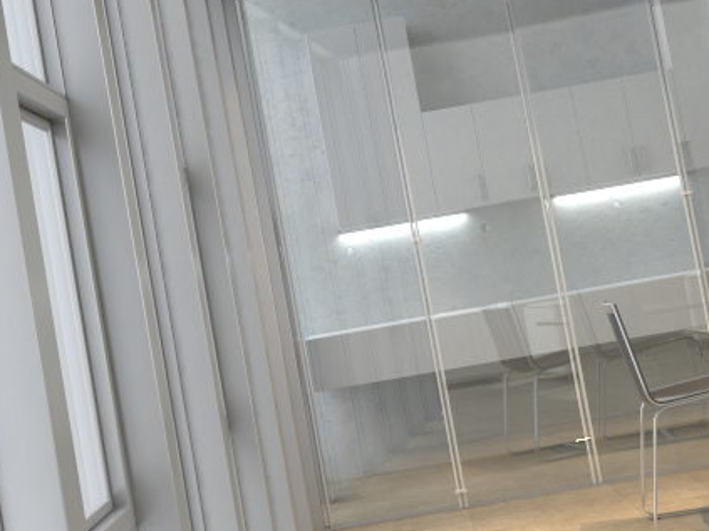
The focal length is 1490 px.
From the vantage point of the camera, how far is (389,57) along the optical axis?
732 centimetres

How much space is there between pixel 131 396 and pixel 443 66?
4821 mm

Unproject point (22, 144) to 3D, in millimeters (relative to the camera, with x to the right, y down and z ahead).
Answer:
(-437, -159, 1939)

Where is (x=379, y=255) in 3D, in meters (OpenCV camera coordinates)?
(0.12, -0.05, 7.32)

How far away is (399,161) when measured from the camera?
7311 mm

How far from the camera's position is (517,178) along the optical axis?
289 inches

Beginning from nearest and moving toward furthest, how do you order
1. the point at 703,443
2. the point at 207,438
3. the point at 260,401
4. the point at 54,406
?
the point at 54,406, the point at 207,438, the point at 260,401, the point at 703,443

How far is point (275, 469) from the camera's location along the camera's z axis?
216 inches

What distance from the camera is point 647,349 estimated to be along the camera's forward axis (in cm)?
732

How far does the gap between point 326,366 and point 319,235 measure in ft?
2.11

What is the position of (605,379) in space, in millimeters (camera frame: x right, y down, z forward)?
(1224, 553, 7339)

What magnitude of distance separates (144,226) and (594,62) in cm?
415

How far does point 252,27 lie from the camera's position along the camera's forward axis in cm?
737

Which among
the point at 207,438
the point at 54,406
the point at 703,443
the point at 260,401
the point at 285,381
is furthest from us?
the point at 703,443

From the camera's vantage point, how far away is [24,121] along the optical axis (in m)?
2.52

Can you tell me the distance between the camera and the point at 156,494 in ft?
9.03

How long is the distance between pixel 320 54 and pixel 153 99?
12.3 ft

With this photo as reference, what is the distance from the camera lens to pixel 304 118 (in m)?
7.35

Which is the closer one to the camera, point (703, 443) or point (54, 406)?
point (54, 406)

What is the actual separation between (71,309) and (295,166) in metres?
4.75

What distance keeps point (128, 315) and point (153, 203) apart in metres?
0.95

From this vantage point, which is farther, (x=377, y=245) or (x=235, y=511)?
(x=377, y=245)

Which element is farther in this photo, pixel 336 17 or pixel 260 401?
pixel 336 17
